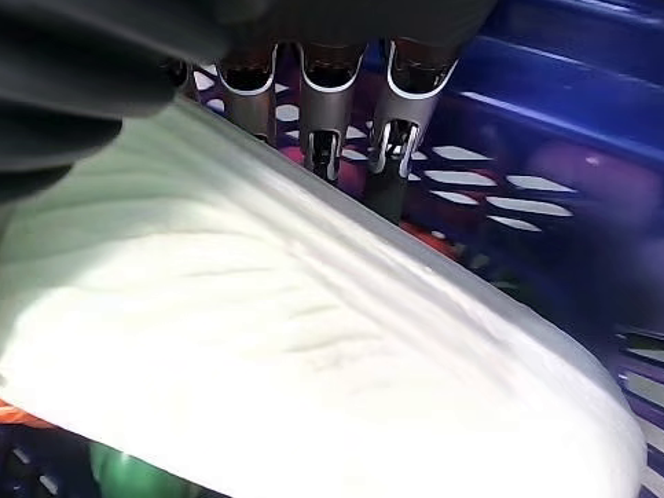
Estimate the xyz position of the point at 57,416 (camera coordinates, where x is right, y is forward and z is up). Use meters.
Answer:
(-0.058, 0.084, -0.035)

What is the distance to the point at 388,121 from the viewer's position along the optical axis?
4.78 inches

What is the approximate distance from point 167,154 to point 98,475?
22.5 centimetres

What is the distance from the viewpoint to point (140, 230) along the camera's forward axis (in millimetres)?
84

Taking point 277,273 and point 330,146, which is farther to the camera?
point 330,146

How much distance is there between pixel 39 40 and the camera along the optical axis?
4.3cm

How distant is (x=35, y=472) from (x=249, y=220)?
297mm

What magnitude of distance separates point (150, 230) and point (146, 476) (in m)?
0.202

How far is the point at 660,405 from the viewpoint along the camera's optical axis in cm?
20.7

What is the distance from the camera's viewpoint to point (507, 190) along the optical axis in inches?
7.99

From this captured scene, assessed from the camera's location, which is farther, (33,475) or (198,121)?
(33,475)

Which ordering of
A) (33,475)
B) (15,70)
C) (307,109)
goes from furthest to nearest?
(33,475) → (307,109) → (15,70)

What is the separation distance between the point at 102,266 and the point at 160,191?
1.9 cm

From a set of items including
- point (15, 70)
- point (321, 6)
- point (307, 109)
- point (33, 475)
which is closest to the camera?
point (15, 70)

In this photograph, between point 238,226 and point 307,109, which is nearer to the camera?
point 238,226

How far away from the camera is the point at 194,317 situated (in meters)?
0.085

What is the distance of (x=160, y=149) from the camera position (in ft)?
0.287

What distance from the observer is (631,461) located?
120 millimetres

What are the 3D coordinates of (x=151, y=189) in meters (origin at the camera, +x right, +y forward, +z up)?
(-0.037, 0.085, 0.012)

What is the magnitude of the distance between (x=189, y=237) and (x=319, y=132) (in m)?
0.059

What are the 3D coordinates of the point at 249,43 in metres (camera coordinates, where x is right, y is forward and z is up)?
(-0.017, 0.088, 0.041)

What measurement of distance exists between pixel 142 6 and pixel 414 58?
2.70 inches

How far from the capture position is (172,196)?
8.6 cm
